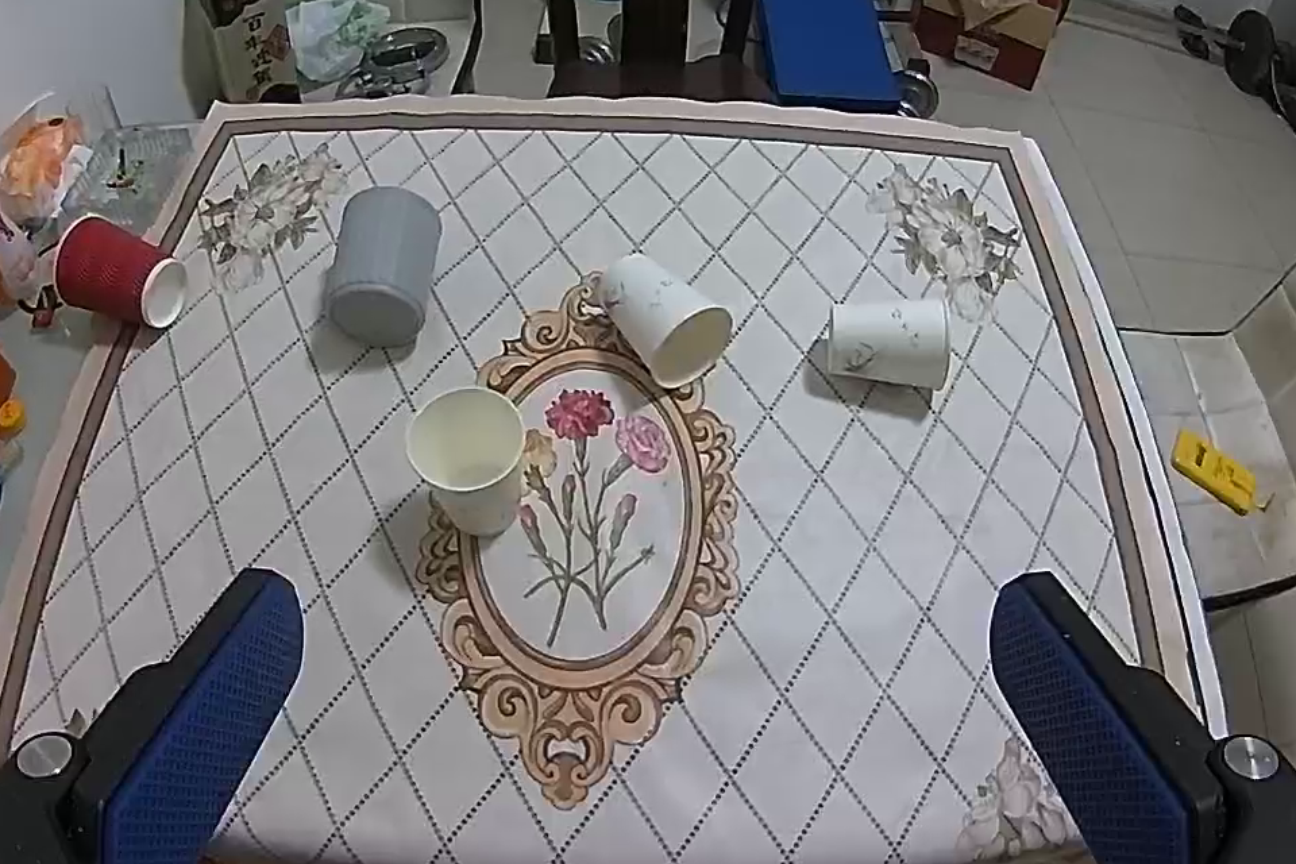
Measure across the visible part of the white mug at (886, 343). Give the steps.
Physical size: about 9.0 cm
Edge pixels: (829, 343), (948, 343)
Apparent size = 948 - 829 = 119 px
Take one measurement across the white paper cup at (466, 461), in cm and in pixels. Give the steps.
Physical size: about 7.1 cm
Edge pixels: (411, 461), (523, 461)
Apparent size = 523 - 411 = 112 px
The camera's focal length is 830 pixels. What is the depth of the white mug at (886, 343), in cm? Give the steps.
Distance = focal length * physical size / apparent size = 830 * 9.0 / 119 = 62.8 cm
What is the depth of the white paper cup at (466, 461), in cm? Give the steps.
Distance = focal length * physical size / apparent size = 830 * 7.1 / 112 = 52.6 cm
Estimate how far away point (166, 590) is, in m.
0.511
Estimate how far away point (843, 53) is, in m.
1.809
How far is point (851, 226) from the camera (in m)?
0.747
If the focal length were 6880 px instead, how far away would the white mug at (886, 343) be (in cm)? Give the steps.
Distance = focal length * physical size / apparent size = 6880 * 9.0 / 119 = 520.3 cm
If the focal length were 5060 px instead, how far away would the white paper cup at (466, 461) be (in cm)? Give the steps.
Distance = focal length * physical size / apparent size = 5060 * 7.1 / 112 = 320.8 cm
